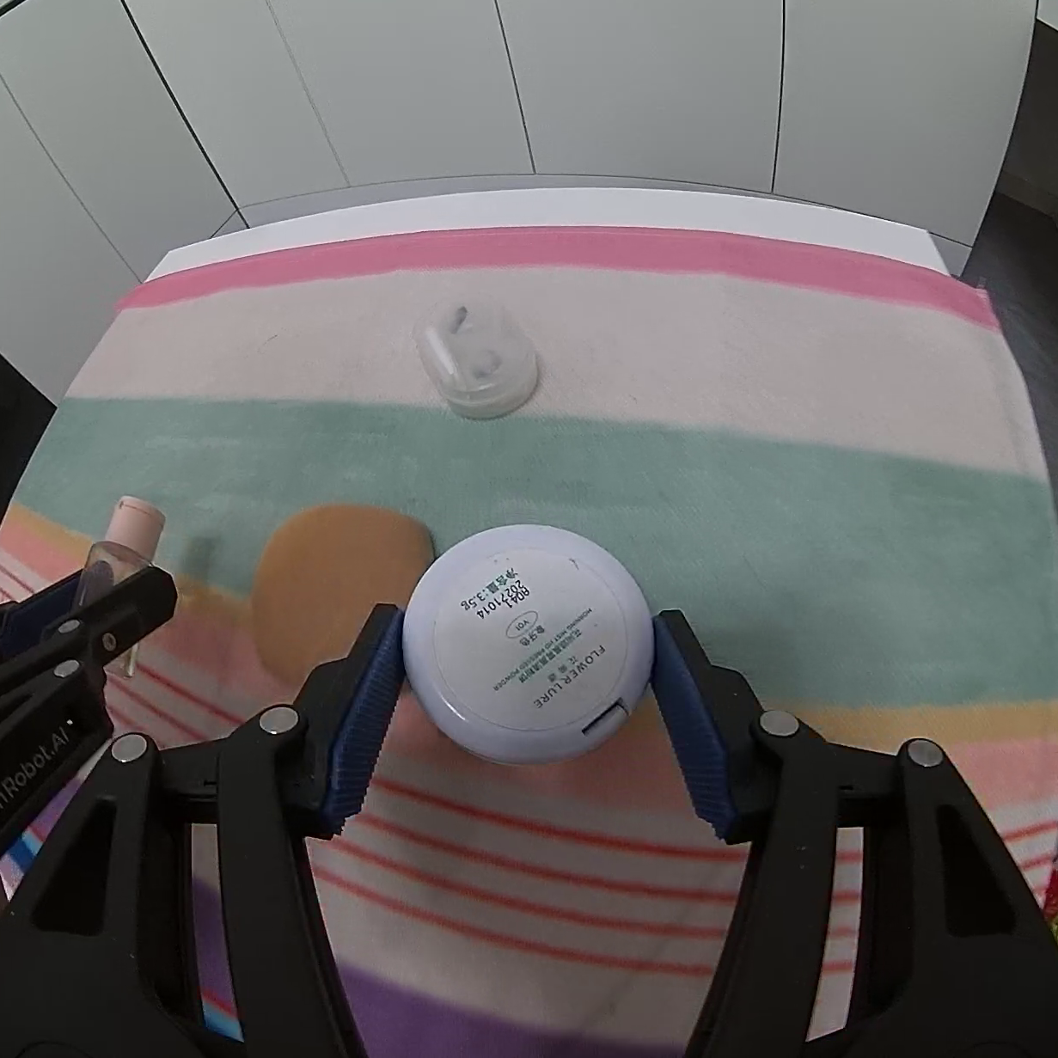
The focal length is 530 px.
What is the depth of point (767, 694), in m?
0.13
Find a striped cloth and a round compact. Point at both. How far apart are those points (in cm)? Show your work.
Striped cloth: pixel (799, 435), depth: about 16.2 cm
Round compact: pixel (527, 629), depth: about 11.2 cm
Difference in the image plane: about 10.4 cm
Depth difference = 16.2 - 11.2 = 5.0 cm
Distance = sqrt(difference in the image plane^2 + depth difference^2) = sqrt(10.4^2 + 5.0^2) = 11.5 cm
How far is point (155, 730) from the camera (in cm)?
15.0
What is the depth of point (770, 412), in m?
0.17
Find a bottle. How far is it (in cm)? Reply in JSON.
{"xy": [125, 547], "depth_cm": 14.4}
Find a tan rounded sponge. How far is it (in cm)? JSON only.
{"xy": [336, 559], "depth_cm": 15.4}
